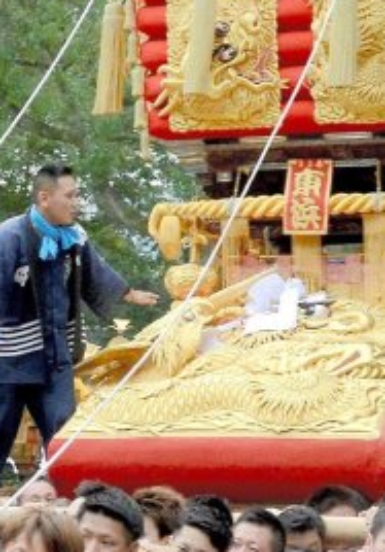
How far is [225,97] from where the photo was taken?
54.6ft

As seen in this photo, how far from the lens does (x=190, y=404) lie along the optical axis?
48.7 ft

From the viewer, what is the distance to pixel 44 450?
51.5 ft

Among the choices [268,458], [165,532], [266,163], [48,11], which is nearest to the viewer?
[165,532]

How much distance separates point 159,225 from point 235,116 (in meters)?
0.76

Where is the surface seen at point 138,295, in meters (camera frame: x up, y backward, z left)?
(-0.08, -14.88, 0.21)

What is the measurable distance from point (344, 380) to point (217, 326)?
122 centimetres

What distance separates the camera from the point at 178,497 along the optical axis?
1105cm

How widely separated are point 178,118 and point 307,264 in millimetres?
913

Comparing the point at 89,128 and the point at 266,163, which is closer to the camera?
the point at 266,163

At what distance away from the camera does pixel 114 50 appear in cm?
1712

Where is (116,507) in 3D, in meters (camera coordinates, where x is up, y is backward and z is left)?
(-0.51, -8.32, 0.17)

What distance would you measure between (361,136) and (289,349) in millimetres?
1767

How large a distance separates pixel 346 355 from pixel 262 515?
17.8ft

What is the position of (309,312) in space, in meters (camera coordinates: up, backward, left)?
(-0.15, -15.84, -0.49)

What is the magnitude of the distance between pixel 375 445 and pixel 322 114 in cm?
264

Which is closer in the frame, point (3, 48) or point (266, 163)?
point (266, 163)

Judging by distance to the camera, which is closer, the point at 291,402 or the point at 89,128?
the point at 291,402

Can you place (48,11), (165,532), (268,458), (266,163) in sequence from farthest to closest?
(48,11), (266,163), (268,458), (165,532)

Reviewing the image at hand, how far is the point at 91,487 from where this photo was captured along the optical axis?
8640 mm

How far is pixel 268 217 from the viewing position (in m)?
16.9

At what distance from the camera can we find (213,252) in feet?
53.1

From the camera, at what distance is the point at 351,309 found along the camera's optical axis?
1576 centimetres
